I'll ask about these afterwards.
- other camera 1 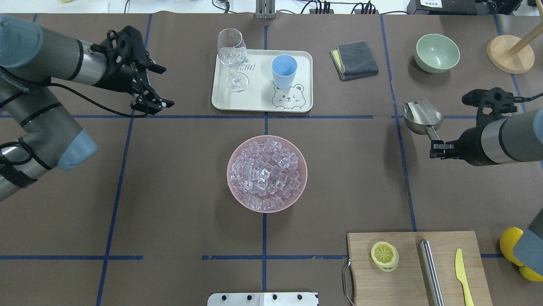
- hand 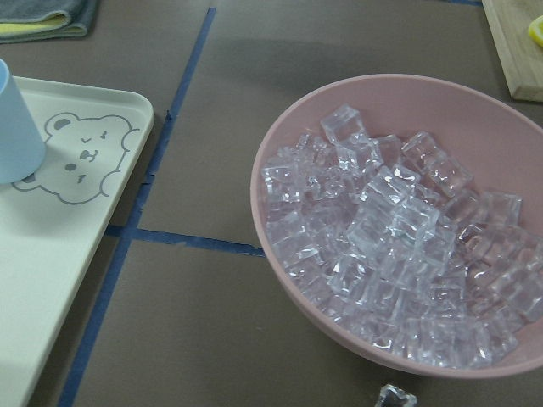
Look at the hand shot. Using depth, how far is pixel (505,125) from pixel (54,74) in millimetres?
Somewhere around 463 mm.

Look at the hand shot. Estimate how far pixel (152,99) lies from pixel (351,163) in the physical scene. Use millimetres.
I get 242 mm.

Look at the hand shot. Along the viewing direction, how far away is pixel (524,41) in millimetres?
483 mm, roughly.

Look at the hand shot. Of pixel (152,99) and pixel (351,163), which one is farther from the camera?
Pixel (152,99) is the farther one.

